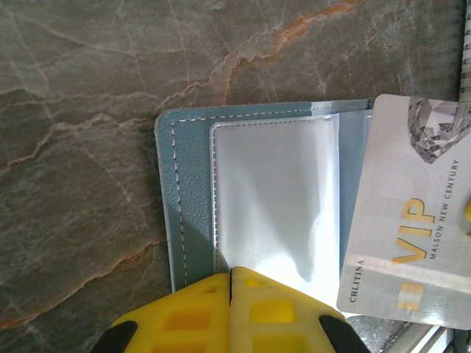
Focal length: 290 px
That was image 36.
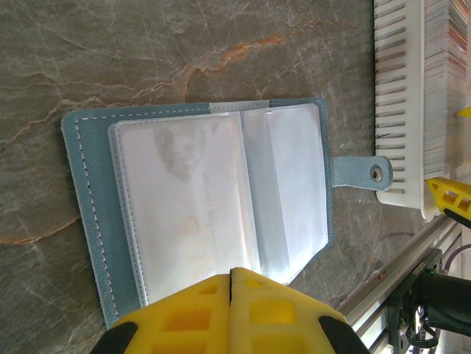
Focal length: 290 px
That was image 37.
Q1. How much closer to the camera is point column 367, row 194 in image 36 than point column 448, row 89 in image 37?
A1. 11.8 cm

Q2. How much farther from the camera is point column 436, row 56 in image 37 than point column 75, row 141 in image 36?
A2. 15.7 cm

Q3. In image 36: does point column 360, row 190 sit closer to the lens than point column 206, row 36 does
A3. nope

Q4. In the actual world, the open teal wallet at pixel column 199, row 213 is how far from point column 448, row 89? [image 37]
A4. 22.8 cm

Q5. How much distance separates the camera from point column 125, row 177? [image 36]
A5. 7.5 cm

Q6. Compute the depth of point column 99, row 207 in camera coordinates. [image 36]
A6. 7.2 cm

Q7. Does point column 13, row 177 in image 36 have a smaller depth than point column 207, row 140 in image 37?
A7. yep

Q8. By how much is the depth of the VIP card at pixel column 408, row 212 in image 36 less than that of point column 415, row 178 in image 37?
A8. 13.1 cm

